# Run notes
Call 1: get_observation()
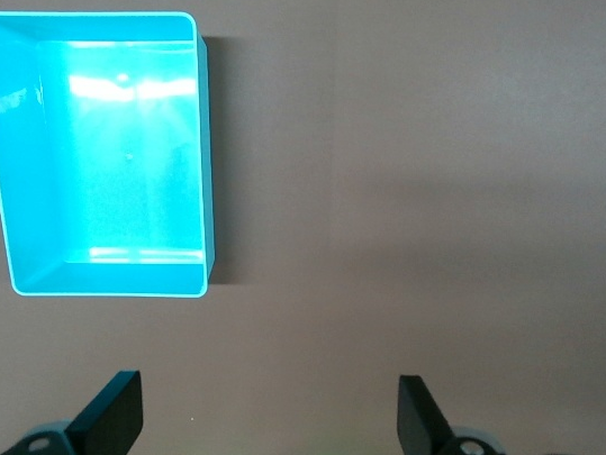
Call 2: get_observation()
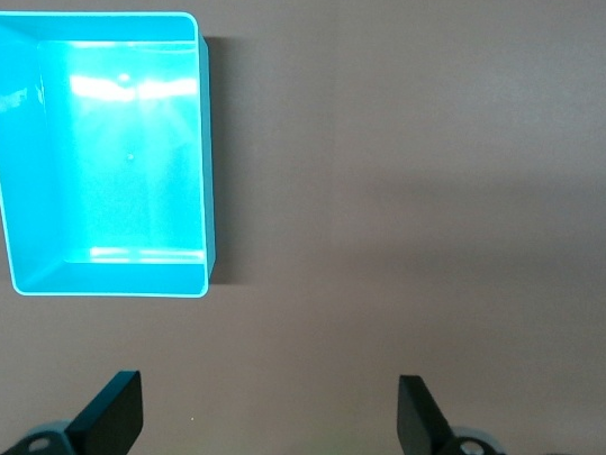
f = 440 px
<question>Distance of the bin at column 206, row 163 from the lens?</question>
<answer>Around 537 mm.</answer>
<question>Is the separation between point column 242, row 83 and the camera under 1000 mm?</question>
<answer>Yep.</answer>
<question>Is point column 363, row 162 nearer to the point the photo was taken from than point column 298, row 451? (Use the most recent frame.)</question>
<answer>Yep.</answer>
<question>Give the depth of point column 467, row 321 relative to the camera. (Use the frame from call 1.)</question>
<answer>Around 647 mm.</answer>
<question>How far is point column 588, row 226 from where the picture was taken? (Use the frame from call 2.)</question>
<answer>Around 617 mm.</answer>
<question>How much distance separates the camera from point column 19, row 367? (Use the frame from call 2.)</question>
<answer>Around 655 mm.</answer>
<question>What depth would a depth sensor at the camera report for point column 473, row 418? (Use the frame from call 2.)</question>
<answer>Around 685 mm.</answer>
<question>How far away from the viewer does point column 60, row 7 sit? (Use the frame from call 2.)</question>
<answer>Around 545 mm.</answer>
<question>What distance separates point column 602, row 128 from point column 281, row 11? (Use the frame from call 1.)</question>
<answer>Around 452 mm.</answer>
